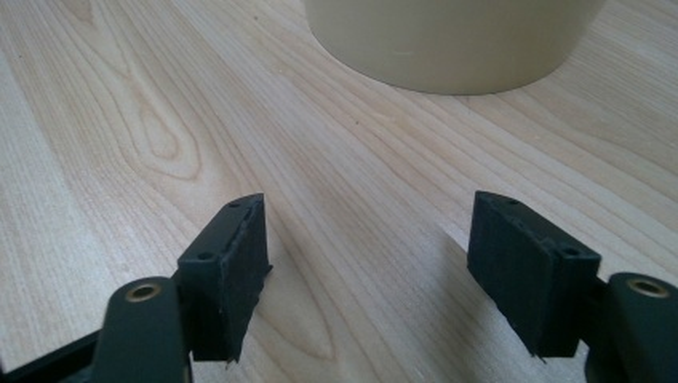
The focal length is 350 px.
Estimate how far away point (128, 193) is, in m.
0.120
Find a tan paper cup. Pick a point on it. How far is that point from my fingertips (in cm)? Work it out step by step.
Where the fingertips would meet: at (365, 211), depth ≈ 11.2 cm
Tan paper cup: at (448, 47), depth ≈ 12.6 cm
Forward = object depth − fingertip depth = 12.6 − 11.2 = 1.4 cm
Right of the fingertips ≈ 3.1 cm
Down from the fingertips ≈ -5.9 cm
Straight-line distance = √(forward² + right² + down²) = √(1.4² + 3.1² + (-5.9)²) = 6.8 cm
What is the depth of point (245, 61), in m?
0.155
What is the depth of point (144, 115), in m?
0.139
